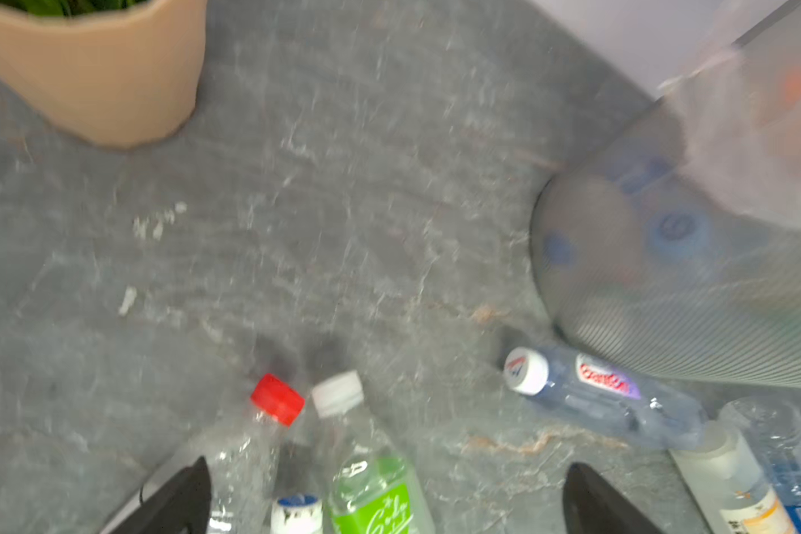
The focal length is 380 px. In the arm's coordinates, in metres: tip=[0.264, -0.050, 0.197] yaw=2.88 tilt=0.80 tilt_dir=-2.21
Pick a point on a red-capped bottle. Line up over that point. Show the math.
Red-capped bottle: at (246, 462)
Spot straight below the gripper: (283, 429)
Error right in the image ≈ -0.021 m
Error up in the image ≈ -0.015 m
Image right, in the arm's axes = (cos(yaw), sin(yaw)) = (cos(2.88), sin(2.88)) = (-0.966, 0.259)
Image up, in the arm's axes = (-sin(yaw), cos(yaw)) = (-0.259, -0.966)
Move = error right × image right + error up × image up = -0.021 × (-0.966, 0.259) + (-0.015) × (-0.259, -0.966) = (0.024, 0.009) m
Target = tip + move = (0.264, -0.050) + (0.024, 0.009) = (0.288, -0.041) m
Length of the move = √(0.024² + 0.009²) = 0.026 m
Lined up already (within 0.02 m)? 0.026 ≥ 0.02, so no
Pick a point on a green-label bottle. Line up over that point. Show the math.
Green-label bottle: at (378, 526)
Spot straight below the gripper: (283, 429)
Error right in the image ≈ 0.052 m
Error up in the image ≈ -0.049 m
Image right, in the arm's axes = (cos(yaw), sin(yaw)) = (cos(2.88), sin(2.88)) = (-0.966, 0.259)
Image up, in the arm's axes = (-sin(yaw), cos(yaw)) = (-0.259, -0.966)
Move = error right × image right + error up × image up = 0.052 × (-0.966, 0.259) + (-0.049) × (-0.259, -0.966) = (-0.038, 0.061) m
Target = tip + move = (0.264, -0.050) + (-0.038, 0.061) = (0.226, 0.011) m
Length of the move = √((-0.038)² + 0.061²) = 0.072 m
Lined up already (within 0.02 m)? 0.072 ≥ 0.02, so no
